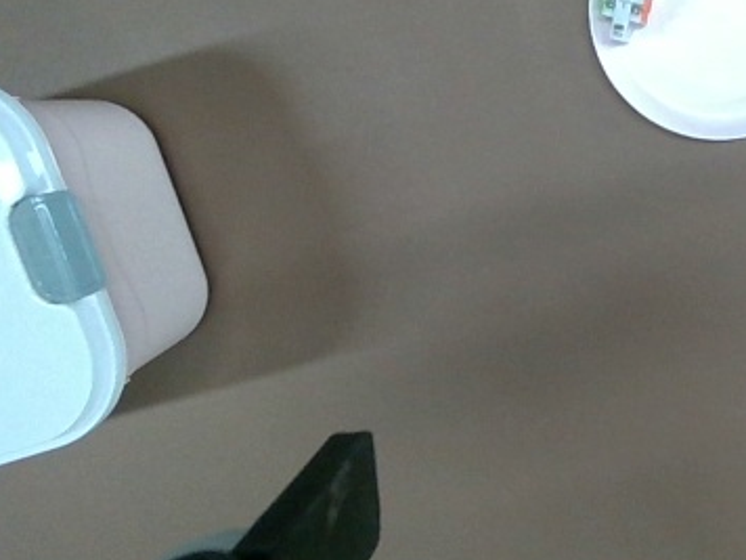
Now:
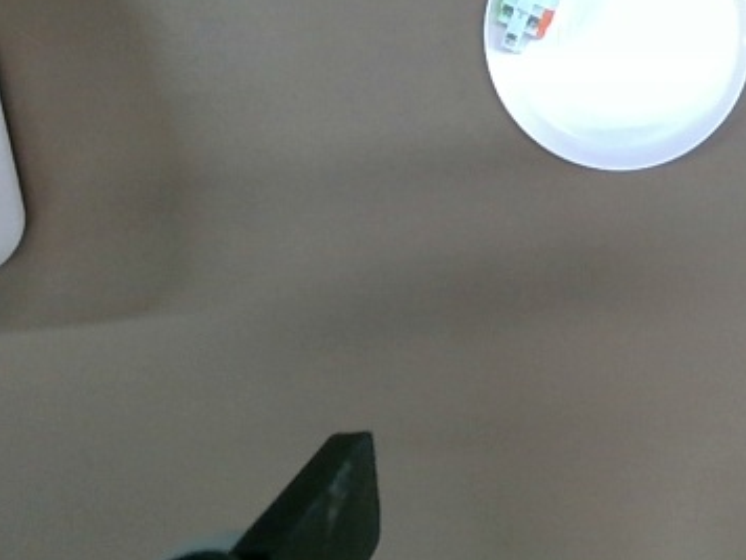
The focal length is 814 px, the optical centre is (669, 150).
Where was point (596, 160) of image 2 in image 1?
[713, 132]
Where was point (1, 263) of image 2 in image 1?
[193, 327]
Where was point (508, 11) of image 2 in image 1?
[610, 3]
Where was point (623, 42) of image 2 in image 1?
[724, 14]
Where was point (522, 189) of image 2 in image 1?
[652, 174]
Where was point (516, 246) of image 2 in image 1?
[655, 230]
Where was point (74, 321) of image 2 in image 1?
[264, 370]
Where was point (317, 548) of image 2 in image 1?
on the gripper
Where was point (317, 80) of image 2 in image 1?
[443, 106]
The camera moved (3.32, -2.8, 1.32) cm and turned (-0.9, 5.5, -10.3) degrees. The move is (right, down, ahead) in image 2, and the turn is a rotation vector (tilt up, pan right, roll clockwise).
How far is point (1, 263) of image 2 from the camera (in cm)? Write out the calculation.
In image 1: (193, 327)
Lens distortion: too large to triangulate
Estimated depth: about 57.5 cm
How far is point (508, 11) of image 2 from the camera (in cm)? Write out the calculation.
In image 1: (610, 3)
Lens distortion: small
Without the rotation = (610, 3) rotated by (0.9, -5.5, 10.3) degrees = (560, -27)
Shift in x = 560 - 508 = 52 px
Pixels from centre = 560 - 669 = -109 px
Depth = (focal length * move right - pixels from centre * move ahead) / shift = (814 * 3.32 - (-109) * 1.32) / 52 = (2702.48 - (-143.88)) / 52 = 2846.36 / 52 = 54.7 cm
